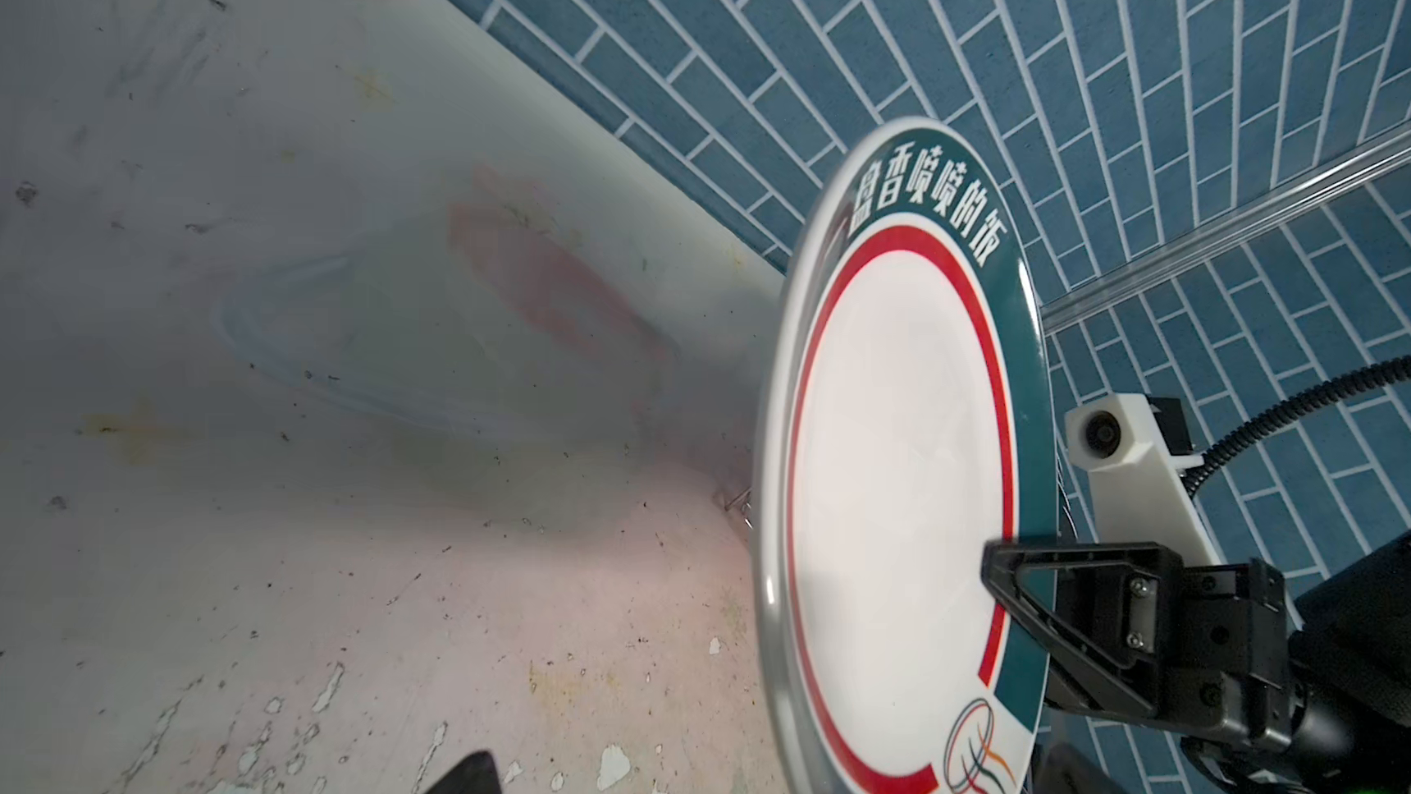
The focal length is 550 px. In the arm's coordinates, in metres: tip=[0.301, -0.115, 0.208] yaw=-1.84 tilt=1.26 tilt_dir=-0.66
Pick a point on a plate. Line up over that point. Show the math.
Plate: pixel (904, 456)
Going straight down, the gripper lands at: (760, 772)
Offset right in the picture ≈ 0.054 m
Offset up in the picture ≈ 0.083 m
Picture right, in the arm's axes = (cos(yaw), sin(yaw)) = (cos(-1.84), sin(-1.84)) = (-0.266, -0.964)
Picture up, in the arm's axes = (-sin(yaw), cos(yaw)) = (0.964, -0.266)
Move = offset right · picture right + offset up · picture up = 0.054 · (-0.266, -0.964) + 0.083 · (0.964, -0.266) = (0.066, -0.074) m
Target = tip + move = (0.301, -0.115) + (0.066, -0.074) = (0.367, -0.189) m
Distance to move = √(0.066² + (-0.074)²) = 0.099 m
Lined up to begin with (within 0.02 m)? 0.099 ≥ 0.02, so no
